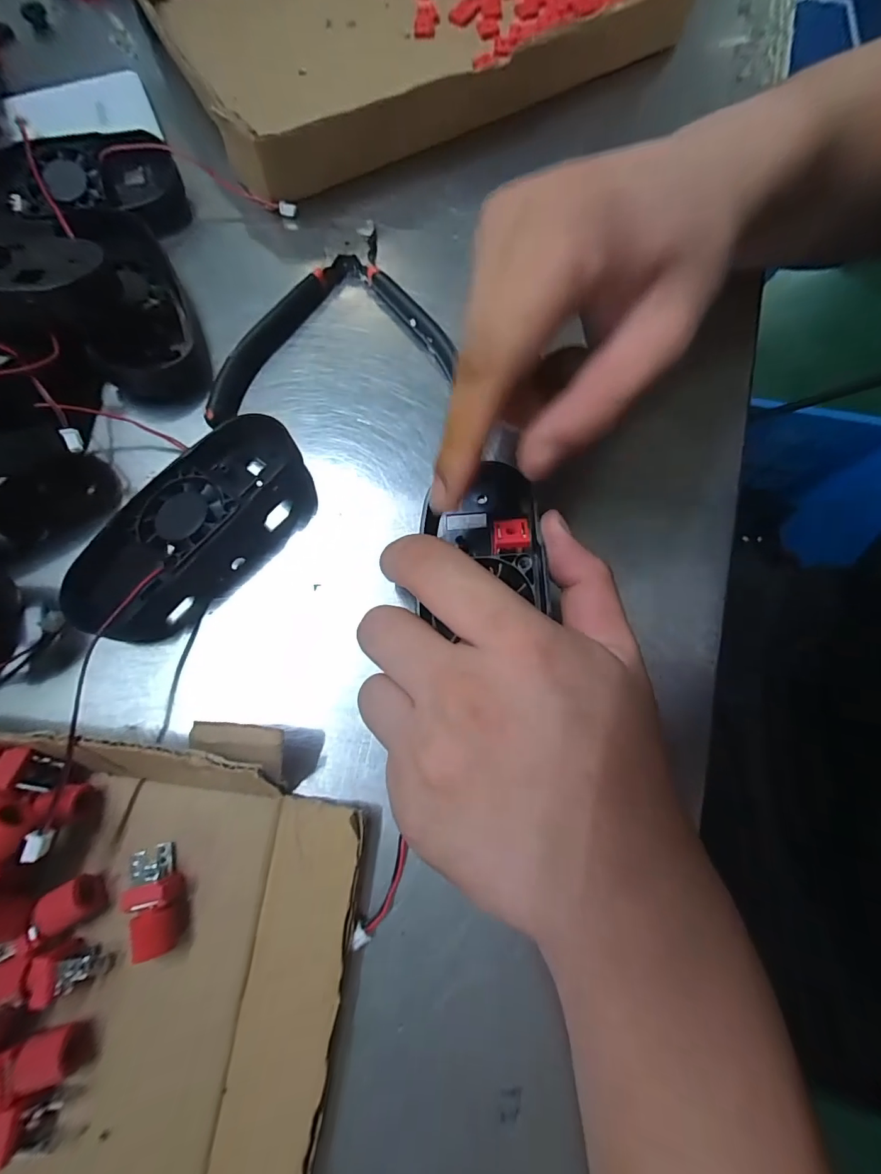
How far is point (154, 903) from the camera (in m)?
0.155
